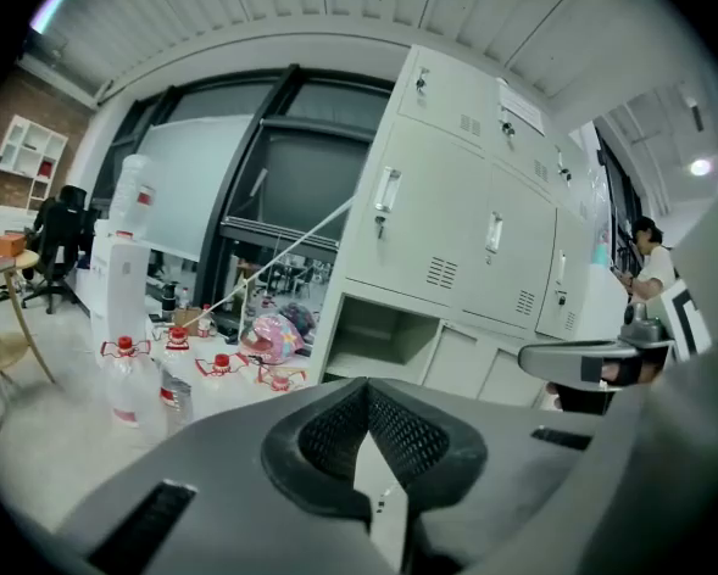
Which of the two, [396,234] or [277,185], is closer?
[396,234]

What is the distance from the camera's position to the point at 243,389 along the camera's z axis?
2.002ft

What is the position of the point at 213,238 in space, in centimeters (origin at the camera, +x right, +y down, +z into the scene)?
(-95.5, -32.4, 102.3)

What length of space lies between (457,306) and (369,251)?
9.66 inches

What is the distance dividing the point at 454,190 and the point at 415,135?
0.562 feet

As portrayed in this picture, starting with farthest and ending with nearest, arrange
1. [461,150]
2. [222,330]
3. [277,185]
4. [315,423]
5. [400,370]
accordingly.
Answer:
1. [277,185]
2. [222,330]
3. [400,370]
4. [461,150]
5. [315,423]

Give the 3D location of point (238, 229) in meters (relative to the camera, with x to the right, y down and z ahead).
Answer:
(-0.775, -0.371, 1.044)

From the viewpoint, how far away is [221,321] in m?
1.121

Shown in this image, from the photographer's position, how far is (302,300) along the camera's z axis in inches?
53.38

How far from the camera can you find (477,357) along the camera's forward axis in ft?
1.032

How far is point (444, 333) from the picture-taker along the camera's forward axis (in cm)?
40.3

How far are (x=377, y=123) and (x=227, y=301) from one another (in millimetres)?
1759

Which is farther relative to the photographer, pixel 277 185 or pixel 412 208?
pixel 277 185

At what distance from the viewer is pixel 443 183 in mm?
382

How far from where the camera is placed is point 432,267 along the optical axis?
0.396m

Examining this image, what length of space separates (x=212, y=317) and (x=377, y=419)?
1.471 meters

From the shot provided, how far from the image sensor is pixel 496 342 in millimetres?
288

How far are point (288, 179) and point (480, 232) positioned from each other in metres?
1.302

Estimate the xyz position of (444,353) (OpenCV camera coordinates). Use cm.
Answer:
(20.0, 15.7, 39.4)

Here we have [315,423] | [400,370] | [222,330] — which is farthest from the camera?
[222,330]

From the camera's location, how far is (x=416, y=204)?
384 mm

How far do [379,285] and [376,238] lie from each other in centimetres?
10.3

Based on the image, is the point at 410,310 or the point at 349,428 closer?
the point at 349,428
